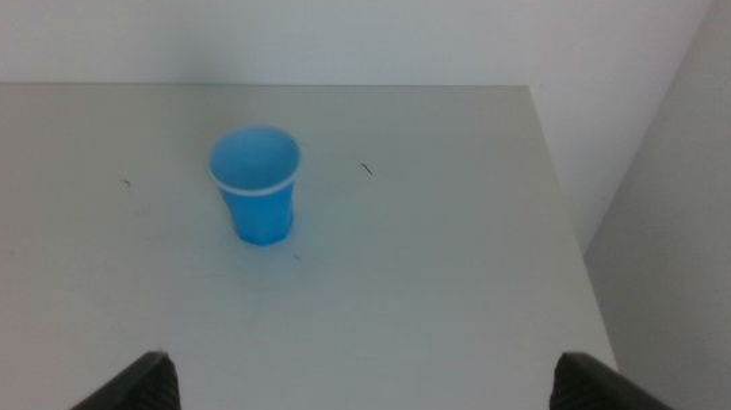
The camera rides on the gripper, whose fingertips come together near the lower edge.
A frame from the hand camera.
how far is the cup at (255, 157) away from the gripper tips
(Unit: millimeters) -> 367 millimetres
